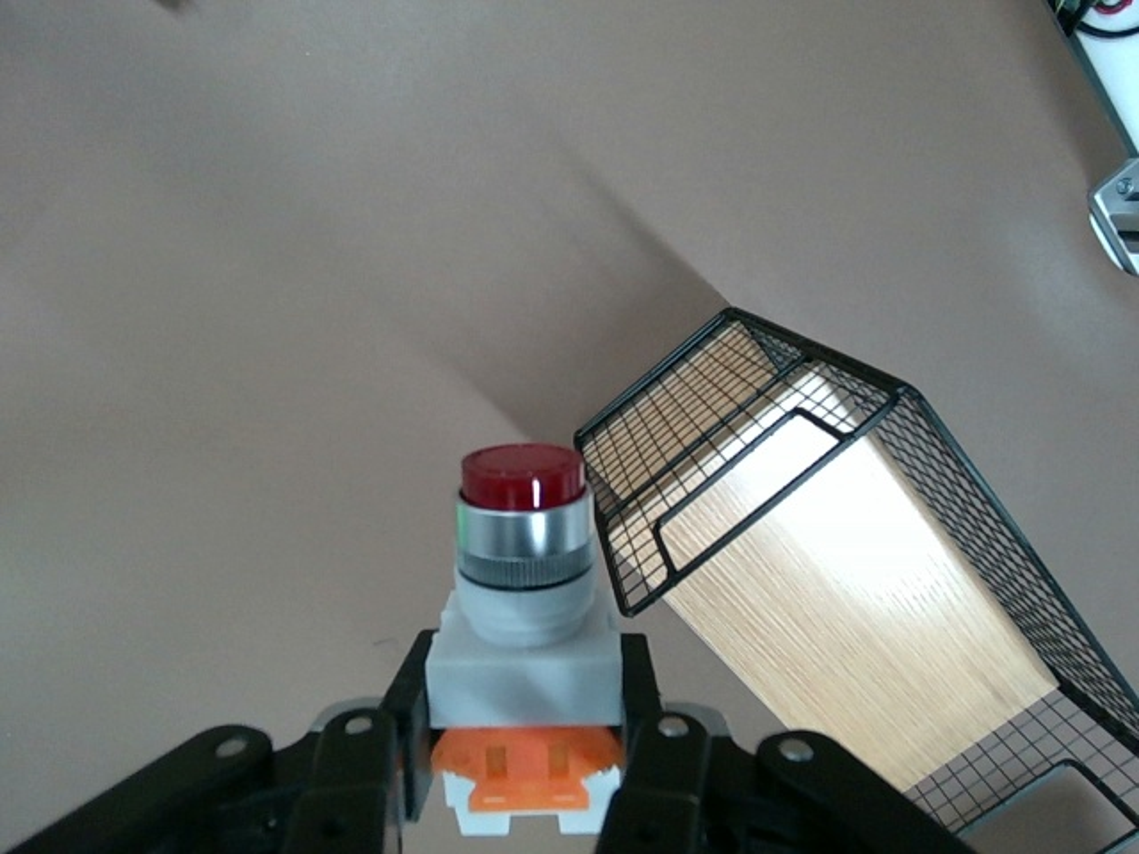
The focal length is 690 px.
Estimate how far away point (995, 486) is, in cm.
57.5
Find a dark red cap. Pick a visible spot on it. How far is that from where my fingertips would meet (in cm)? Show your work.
Where the fingertips would meet: at (531, 695), depth ≈ 16.4 cm
Dark red cap: at (520, 477), depth ≈ 12.8 cm
Forward = object depth - fingertip depth = 12.8 - 16.4 = -3.6 cm
Right of the fingertips ≈ 0.0 cm
Down from the fingertips ≈ -5.4 cm
Distance = √(forward² + right² + down²) = √((-3.6)² + 0.0² + (-5.4)²) = 6.5 cm
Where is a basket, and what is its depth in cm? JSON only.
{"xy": [837, 572], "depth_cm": 40.6}
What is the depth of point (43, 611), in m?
0.546
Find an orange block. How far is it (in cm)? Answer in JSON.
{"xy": [520, 765], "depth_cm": 13.4}
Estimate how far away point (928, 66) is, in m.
0.476
